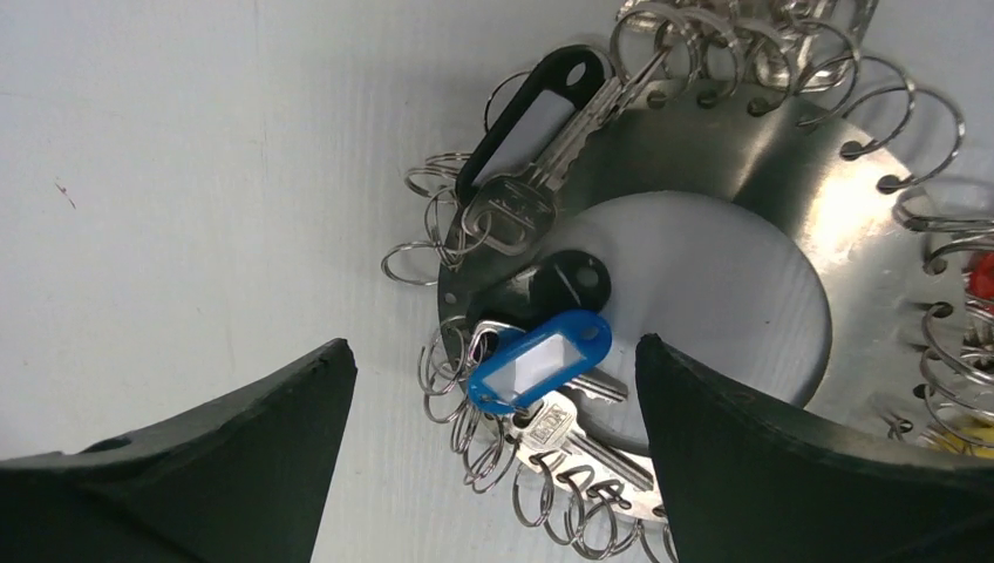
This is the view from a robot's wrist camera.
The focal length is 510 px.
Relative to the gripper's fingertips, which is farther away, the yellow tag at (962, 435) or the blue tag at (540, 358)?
The yellow tag.

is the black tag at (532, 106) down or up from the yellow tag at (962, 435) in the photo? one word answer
Up.

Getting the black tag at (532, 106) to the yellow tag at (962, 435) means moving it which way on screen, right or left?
Right.

